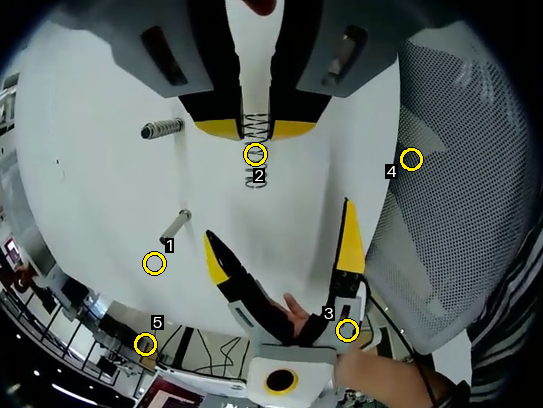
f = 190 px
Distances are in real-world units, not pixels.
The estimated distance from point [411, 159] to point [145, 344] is 5.184 meters.
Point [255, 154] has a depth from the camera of 0.188 meters.
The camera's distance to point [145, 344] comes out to 2.710 meters.
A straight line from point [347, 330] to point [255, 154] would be 0.182 meters long.
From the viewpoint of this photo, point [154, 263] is 0.306 meters away.
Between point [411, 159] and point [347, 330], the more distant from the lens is point [411, 159].
